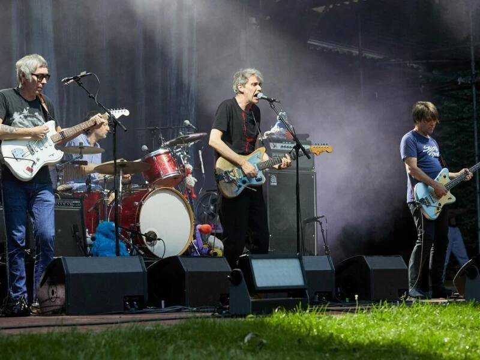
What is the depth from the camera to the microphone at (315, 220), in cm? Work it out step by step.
Opposite edges: (303, 221), (325, 219)
True size parallel to the image plane ≈ 29.2 cm
Size in pixels = √((325 − 303)² + (221 − 219)²) = 22 px
Focal length ≈ 780 px
Distance from the camera = focal length × true size ÷ size in pixels = 780 × 29.2 ÷ 22 = 1035.3 cm
